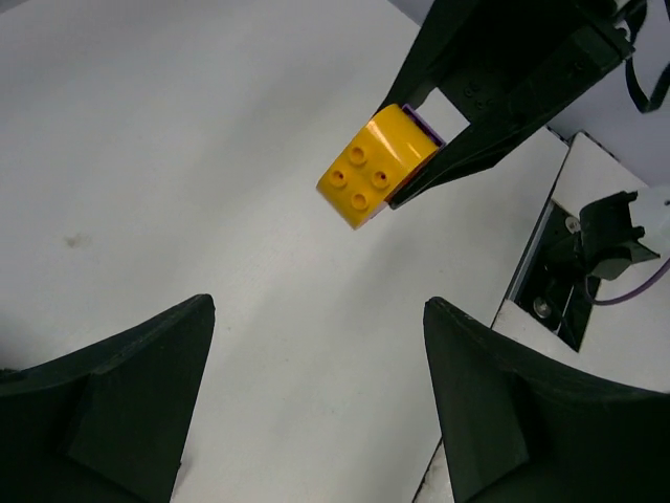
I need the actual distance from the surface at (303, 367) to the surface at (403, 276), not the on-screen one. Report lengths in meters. I get 0.171 meters.
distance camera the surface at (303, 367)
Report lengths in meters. I'd say 0.438 meters.
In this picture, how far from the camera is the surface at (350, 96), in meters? 0.588 meters or so.
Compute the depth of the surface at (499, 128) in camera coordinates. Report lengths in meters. Looks like 0.201 meters.
